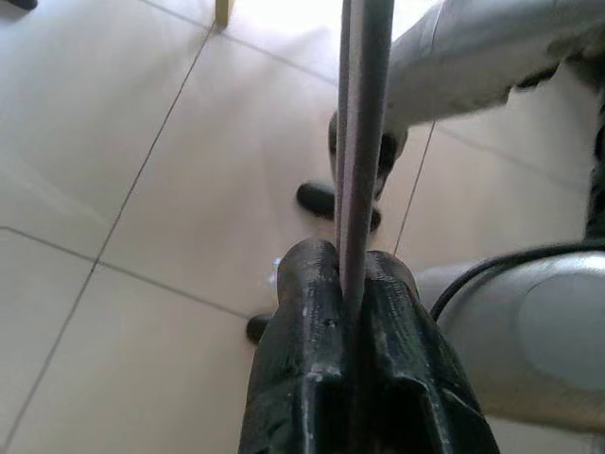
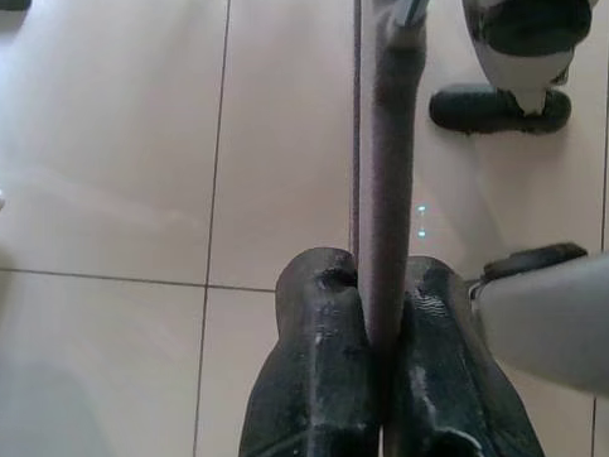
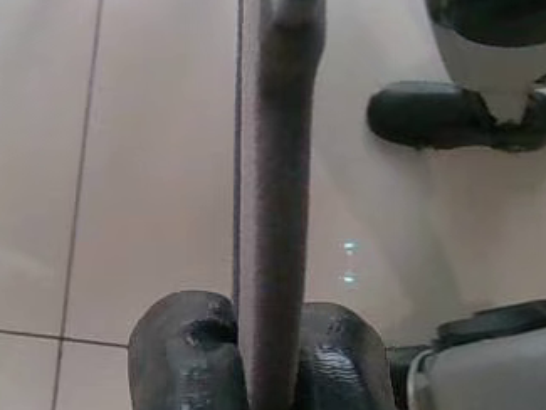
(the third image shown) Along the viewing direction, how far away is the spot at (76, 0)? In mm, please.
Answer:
748
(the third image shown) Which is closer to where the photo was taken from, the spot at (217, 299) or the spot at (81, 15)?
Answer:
spot at (217, 299)
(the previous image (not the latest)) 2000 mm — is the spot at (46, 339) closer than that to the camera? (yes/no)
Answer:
Yes
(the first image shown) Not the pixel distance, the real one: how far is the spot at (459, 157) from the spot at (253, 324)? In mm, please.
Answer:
569
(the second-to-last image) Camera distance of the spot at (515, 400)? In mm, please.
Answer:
63
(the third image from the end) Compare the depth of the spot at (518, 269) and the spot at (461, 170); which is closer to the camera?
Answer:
spot at (518, 269)
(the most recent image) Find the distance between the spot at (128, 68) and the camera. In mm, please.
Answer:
734
